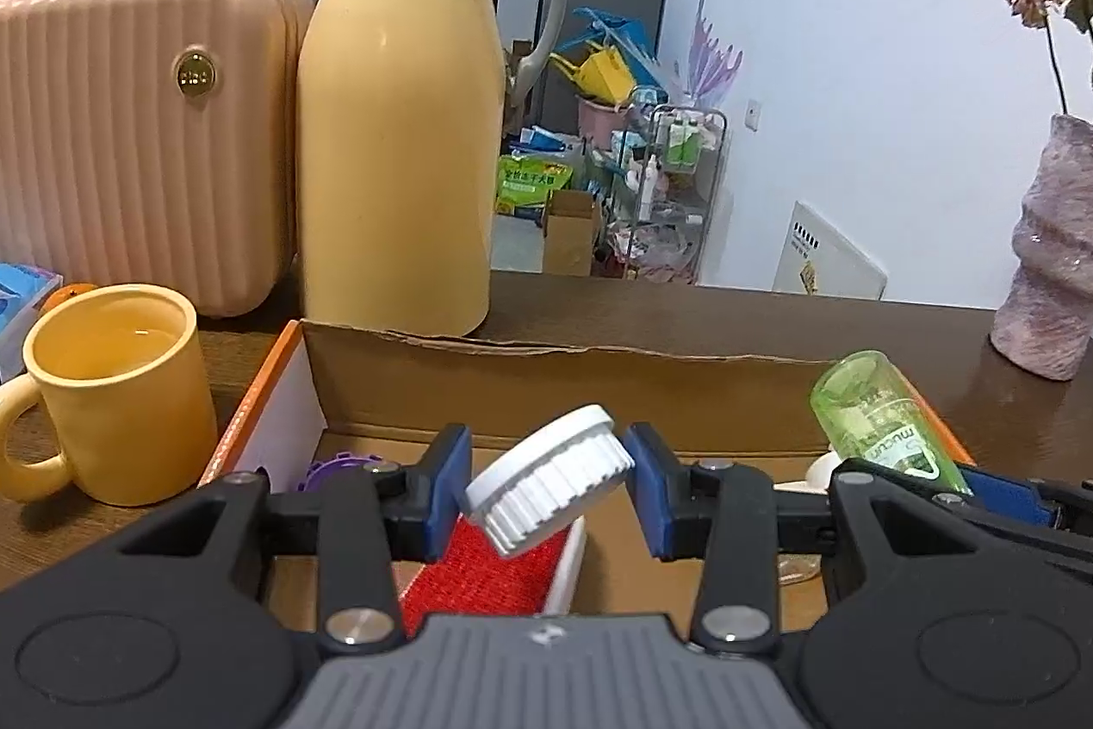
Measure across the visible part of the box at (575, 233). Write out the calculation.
True size ≈ 17.4 cm
Endpoints: (543, 230), (595, 235)
Size in pixels = √((595 − 543)² + (235 − 230)²) = 52 px
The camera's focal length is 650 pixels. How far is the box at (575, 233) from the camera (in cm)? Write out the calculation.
Depth = focal length × true size / size in pixels = 650 × 17.4 / 52 = 217.5 cm
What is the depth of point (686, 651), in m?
0.06
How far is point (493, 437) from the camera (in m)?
0.34
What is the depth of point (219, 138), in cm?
34.7
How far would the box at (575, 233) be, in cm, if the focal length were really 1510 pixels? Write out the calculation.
Depth = focal length × true size / size in pixels = 1510 × 17.4 / 52 = 505.3 cm
